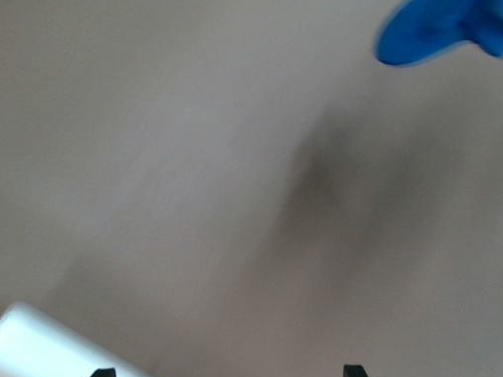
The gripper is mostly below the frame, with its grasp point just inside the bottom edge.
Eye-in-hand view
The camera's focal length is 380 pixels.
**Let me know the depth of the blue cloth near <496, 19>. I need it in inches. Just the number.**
11.1

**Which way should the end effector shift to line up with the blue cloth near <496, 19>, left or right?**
right

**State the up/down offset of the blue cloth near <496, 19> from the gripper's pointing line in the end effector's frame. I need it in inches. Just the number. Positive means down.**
-8.2

